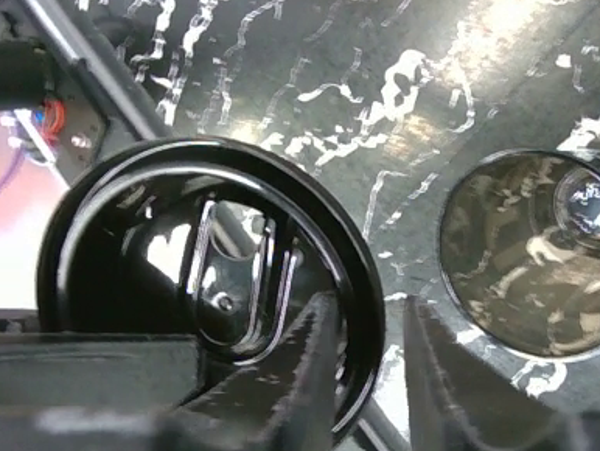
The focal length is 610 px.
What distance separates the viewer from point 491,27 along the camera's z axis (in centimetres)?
31.5

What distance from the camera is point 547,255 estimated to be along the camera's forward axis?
32.3 cm

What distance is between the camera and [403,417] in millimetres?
427

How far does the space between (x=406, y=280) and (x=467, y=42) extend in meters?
0.154

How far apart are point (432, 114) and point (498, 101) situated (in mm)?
42

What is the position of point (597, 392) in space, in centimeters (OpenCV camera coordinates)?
(16.7, 9.4, 32.4)

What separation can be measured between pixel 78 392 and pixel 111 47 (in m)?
0.444

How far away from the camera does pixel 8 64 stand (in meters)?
0.558

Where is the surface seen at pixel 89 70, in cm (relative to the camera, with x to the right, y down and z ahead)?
(-18.7, -13.9, 57.1)

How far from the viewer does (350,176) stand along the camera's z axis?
40.3 cm

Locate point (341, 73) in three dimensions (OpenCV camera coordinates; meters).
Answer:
(0.027, -0.097, 0.389)

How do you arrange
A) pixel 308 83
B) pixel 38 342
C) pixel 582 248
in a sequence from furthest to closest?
pixel 308 83 → pixel 582 248 → pixel 38 342

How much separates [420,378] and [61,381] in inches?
4.03

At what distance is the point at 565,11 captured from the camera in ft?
0.944

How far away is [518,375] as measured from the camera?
13.97 inches

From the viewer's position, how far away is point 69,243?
162 millimetres

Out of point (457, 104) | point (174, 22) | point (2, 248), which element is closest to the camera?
point (457, 104)

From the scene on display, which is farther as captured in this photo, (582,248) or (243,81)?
(243,81)

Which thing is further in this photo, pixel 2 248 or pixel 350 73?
pixel 2 248

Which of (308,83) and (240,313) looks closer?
(240,313)

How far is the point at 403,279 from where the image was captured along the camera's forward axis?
1.297 ft

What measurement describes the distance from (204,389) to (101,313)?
3.6 cm

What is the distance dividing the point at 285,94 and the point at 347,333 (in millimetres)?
298
